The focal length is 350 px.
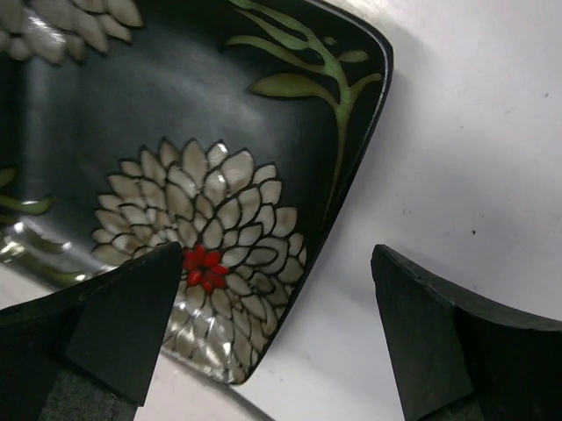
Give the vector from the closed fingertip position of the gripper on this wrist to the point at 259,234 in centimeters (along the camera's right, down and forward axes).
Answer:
(-0.9, -0.5, 2.9)

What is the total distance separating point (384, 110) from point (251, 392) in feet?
0.619

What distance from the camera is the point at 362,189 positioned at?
0.522ft

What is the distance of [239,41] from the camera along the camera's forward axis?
5.81 inches

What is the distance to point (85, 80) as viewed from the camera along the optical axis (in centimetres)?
17.3

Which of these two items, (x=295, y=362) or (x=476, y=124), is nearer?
(x=476, y=124)

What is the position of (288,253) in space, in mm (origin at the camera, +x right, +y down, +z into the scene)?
(0, 23, 176)

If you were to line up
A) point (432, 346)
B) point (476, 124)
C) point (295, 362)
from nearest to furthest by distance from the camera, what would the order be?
point (432, 346) < point (476, 124) < point (295, 362)

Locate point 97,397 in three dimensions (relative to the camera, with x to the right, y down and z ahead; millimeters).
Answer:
(-48, 48, 86)

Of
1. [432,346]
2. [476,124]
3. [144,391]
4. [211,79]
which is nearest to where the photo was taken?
[432,346]

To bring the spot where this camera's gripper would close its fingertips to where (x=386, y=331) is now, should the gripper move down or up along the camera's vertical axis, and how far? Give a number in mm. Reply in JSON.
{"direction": "down", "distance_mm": 27}

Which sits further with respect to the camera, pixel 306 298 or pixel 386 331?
pixel 306 298

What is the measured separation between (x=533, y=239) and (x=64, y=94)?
23.6cm

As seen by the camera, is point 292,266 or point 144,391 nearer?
point 144,391

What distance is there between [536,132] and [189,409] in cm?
26.1

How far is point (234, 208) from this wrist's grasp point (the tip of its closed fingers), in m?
0.041

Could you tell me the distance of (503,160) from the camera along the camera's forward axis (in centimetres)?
14.0

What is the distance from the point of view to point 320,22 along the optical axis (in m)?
0.135

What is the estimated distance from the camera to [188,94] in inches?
6.48

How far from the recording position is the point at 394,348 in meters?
0.117

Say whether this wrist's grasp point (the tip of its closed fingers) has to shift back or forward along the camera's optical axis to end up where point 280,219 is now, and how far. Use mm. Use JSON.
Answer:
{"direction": "forward", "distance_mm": 23}

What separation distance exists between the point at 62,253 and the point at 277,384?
0.157 meters

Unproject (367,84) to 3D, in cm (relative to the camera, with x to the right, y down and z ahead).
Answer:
(3.2, -5.0, 13.7)

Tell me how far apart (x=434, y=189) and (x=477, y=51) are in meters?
0.056

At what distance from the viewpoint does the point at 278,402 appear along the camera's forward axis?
21.8cm

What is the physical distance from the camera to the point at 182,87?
164mm

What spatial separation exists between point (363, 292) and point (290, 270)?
0.039 m
